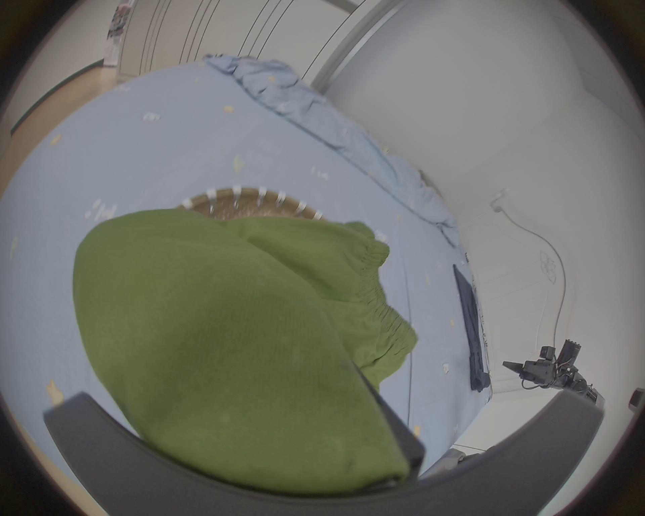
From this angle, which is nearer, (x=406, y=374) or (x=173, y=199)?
(x=173, y=199)

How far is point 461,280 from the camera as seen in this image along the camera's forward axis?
78.6cm

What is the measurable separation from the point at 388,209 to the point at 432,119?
1.358 meters

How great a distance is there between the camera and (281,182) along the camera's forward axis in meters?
0.321

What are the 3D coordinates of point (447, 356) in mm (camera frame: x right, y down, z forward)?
(403, 316, 433)

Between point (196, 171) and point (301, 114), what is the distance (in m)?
0.420

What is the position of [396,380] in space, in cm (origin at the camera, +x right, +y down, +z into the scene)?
(14.8, 24.2, 28.3)

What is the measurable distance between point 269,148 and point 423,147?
65.06 inches

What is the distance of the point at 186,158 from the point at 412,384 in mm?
623

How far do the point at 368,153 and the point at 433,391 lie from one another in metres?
0.796

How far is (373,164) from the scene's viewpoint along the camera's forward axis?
597 millimetres

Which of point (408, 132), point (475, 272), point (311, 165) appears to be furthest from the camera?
point (408, 132)

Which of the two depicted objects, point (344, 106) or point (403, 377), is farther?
point (344, 106)

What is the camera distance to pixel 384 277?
0.382 m

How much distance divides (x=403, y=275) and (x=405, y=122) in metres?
1.503

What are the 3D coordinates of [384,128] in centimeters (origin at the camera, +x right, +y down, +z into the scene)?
(54.3, -113.8, 124.9)

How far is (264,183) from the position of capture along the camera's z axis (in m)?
0.295

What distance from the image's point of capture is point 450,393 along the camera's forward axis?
1.232 ft

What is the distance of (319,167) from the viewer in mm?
421

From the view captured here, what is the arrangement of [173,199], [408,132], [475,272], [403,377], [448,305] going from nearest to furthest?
[173,199] < [403,377] < [448,305] < [475,272] < [408,132]

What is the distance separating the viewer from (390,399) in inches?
10.07

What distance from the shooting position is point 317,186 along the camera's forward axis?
1.245 ft

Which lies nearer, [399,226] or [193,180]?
[193,180]
